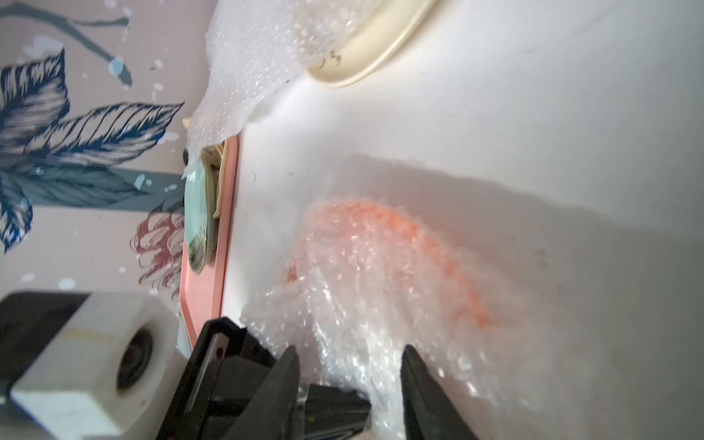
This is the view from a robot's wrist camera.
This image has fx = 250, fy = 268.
How far off is the cream round plate near (380, 37) from the fingertips in each gripper direction in cm?
1.5 to the right / 11.0 up / 9.6 forward
Would the gripper still be short of the bubble wrap near (275, 46) after advancing 10 centimeters in the direction it points? Yes or no?
yes
In this wrist-cam shot, is the bubble wrap near (275, 46) on the left or the right side of the fingers?
left
